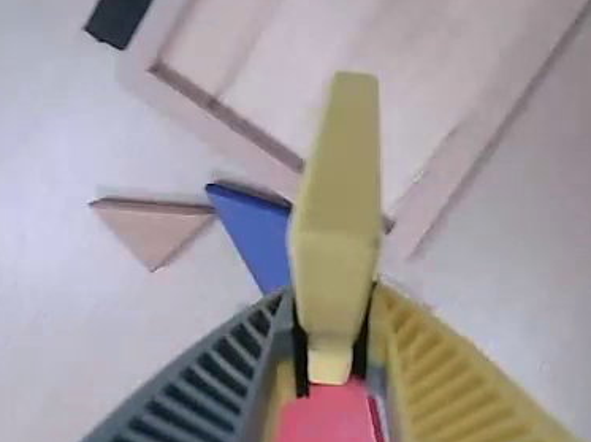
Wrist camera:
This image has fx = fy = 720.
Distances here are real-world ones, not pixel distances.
How far from the spot at pixel (587,306) is the spot at pixel (16,160)?
0.22 meters

Estimate depth: the spot at pixel (151,213).
0.27 meters

quick q: the spot at pixel (278,92) farther from cam than the spot at pixel (192,365)? Answer yes or no.
yes

If you stretched a string from the spot at pixel (29,103) straight to the spot at pixel (192,365), how long would it be?
0.20 meters

distance the spot at pixel (151,213) and the spot at pixel (436,108)
0.11 meters

please estimate depth for the spot at pixel (29,103)
0.28 meters

Can you tell how far the spot at pixel (16,160) is from the camera?
0.28 meters

What's the camera's distance to the spot at pixel (436,108)?
0.24 meters

